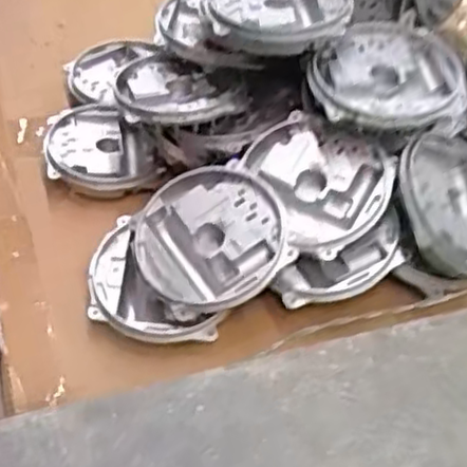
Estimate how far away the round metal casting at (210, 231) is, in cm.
53.8
